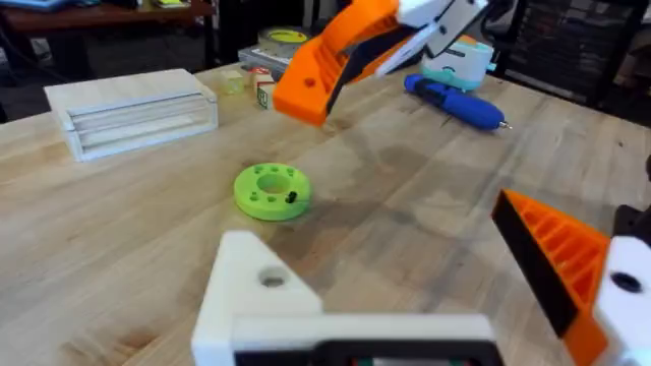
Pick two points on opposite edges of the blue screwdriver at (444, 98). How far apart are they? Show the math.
Actual size ~ 21.5 cm
Edges: (403, 82), (510, 126)
Apparent size = sqrt((510 - 403)**2 + (126 - 82)**2) = 116 px
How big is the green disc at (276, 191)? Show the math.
Actual size ~ 8.5 cm
Edges: (234, 191), (310, 191)
Apparent size = 310 - 234 = 76 px
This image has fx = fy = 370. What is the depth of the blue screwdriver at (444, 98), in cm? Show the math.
Depth = focal length * actual size / apparent size = 370 * 21.5 / 116 = 68.6 cm
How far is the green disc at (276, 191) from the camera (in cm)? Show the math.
Depth = focal length * actual size / apparent size = 370 * 8.5 / 76 = 41.4 cm
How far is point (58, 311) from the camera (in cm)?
29.6
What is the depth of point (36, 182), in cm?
41.0
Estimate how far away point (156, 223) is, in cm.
38.3
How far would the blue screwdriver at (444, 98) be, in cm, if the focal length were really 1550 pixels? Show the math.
Depth = focal length * actual size / apparent size = 1550 * 21.5 / 116 = 287.3 cm
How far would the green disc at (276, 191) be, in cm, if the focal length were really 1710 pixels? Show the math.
Depth = focal length * actual size / apparent size = 1710 * 8.5 / 76 = 191.2 cm
